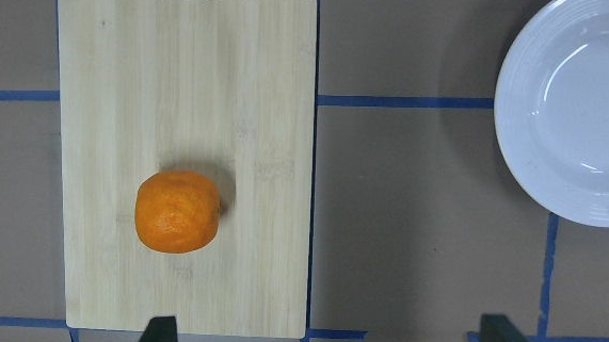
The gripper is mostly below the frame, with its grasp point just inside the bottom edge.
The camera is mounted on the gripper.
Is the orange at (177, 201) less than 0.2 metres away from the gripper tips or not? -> No
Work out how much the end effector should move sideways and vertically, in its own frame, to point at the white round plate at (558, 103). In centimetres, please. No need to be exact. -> You'd move 24 centimetres to the right and 7 centimetres up.
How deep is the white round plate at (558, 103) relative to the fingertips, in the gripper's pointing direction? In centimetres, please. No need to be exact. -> Close to 31 centimetres.
